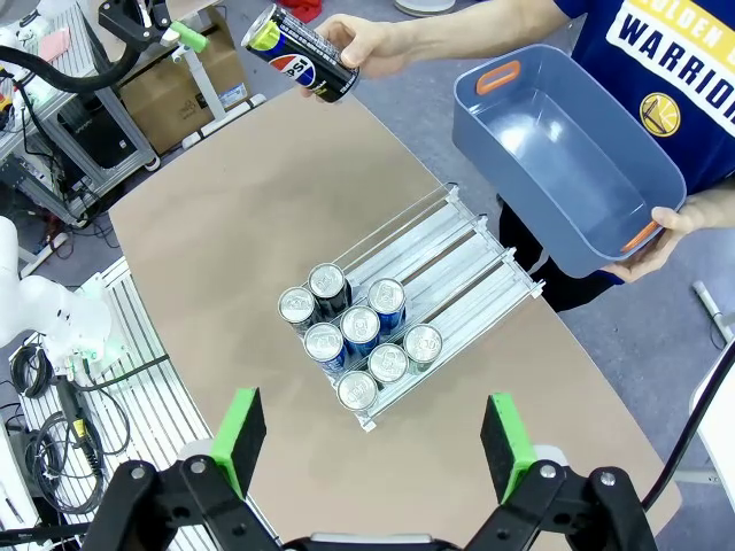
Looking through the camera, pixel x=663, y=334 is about 153.6 cm away.
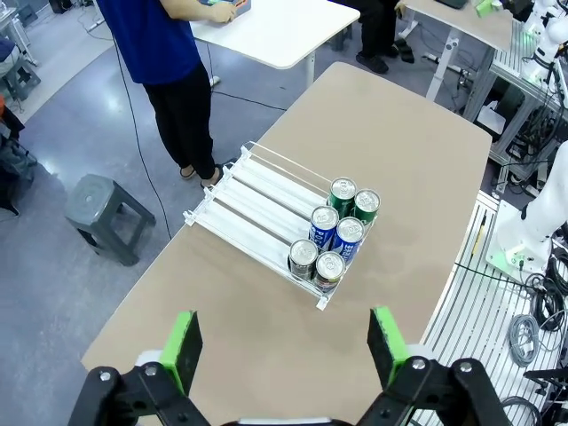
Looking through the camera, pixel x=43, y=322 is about 142.1 cm away.
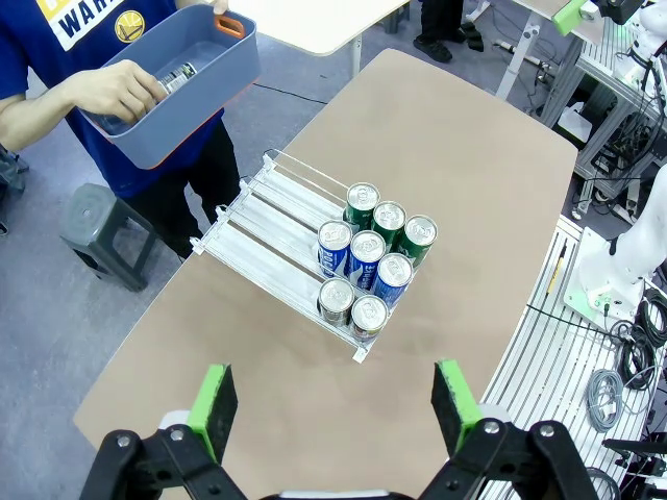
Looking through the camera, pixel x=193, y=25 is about 54.8 cm away.
